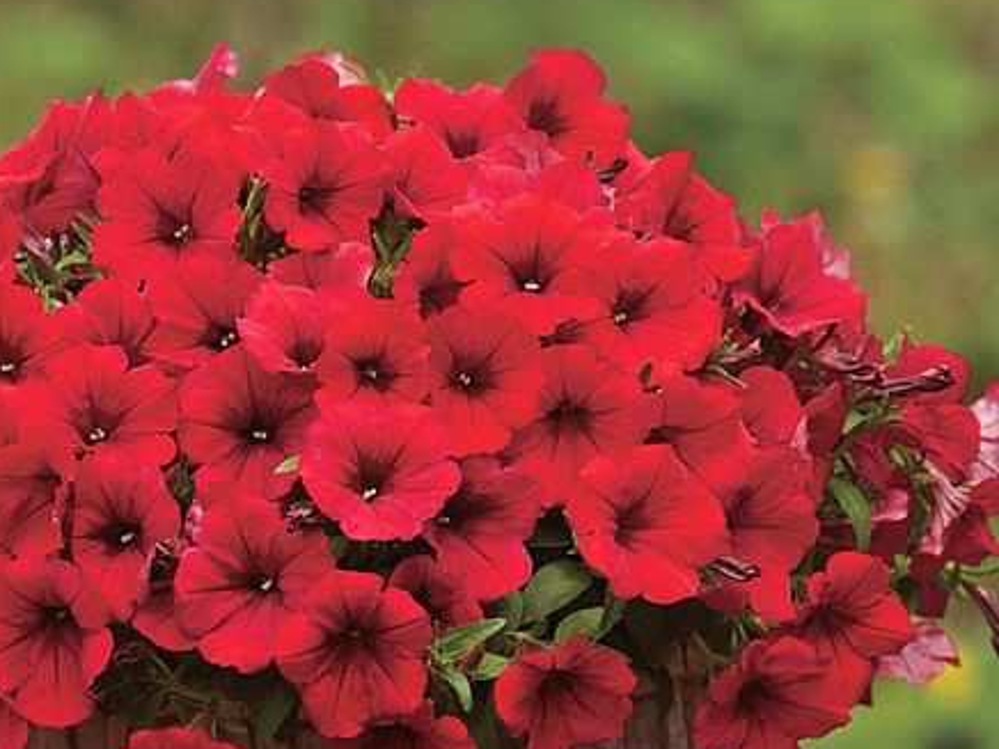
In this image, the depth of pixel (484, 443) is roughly 121 cm.
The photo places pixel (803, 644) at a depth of 122 cm.
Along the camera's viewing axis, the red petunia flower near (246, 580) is 119 cm out.
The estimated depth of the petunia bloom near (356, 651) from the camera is 118 cm.
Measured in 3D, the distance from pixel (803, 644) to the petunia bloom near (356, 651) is 16 cm.
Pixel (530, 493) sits 120 cm from the camera.
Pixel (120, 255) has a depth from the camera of 127 cm.
